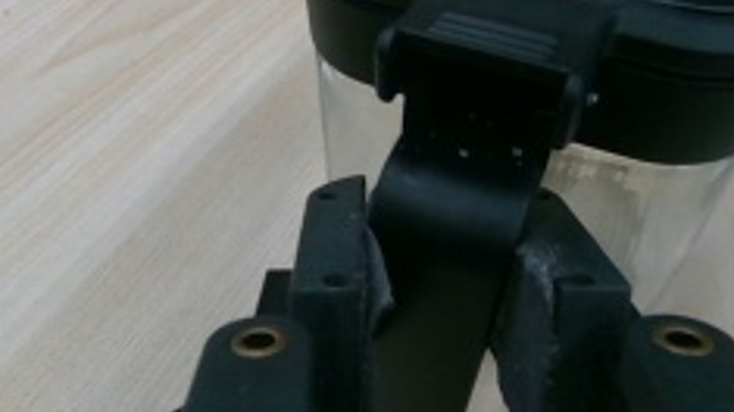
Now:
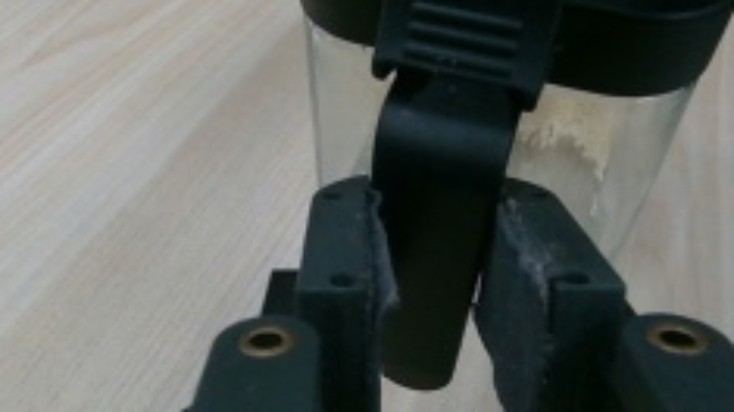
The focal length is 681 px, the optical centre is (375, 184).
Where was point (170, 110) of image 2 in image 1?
[188, 126]
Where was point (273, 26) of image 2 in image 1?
[301, 35]
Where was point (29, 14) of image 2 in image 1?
[52, 12]
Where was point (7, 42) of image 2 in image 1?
[28, 43]
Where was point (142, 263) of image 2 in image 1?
[147, 298]
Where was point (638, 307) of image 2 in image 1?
hidden
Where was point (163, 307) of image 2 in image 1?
[166, 348]
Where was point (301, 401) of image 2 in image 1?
on the gripper
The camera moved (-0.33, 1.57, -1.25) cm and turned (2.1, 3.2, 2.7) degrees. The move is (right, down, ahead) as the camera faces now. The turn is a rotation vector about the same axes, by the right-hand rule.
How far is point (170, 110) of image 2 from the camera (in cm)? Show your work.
In image 1: (188, 126)
Lens distortion: small
Corrected for the turn = (188, 126) rotated by (-2.1, -3.2, -2.7) degrees = (145, 160)
Shift in y = 160 - 110 = 50 px
Pixels from centre = 160 - 184 = -24 px
Depth = (focal length · move down - pixels from centre · move ahead) / shift = (681 · 1.57 - (-24) · (-1.25)) / 50 = (1069.17 - 30) / 50 = 1039.17 / 50 = 20.8 cm
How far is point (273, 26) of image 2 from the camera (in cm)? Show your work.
In image 1: (301, 35)
Lens distortion: small
Corrected for the turn = (301, 35) rotated by (-2.1, -3.2, -2.7) degrees = (257, 64)
Shift in y = 64 - 26 = 38 px
Pixels from centre = 64 - 184 = -120 px
Depth = (focal length · move down - pixels from centre · move ahead) / shift = (681 · 1.57 - (-120) · (-1.25)) / 38 = (1069.17 - 150) / 38 = 919.17 / 38 = 24.2 cm
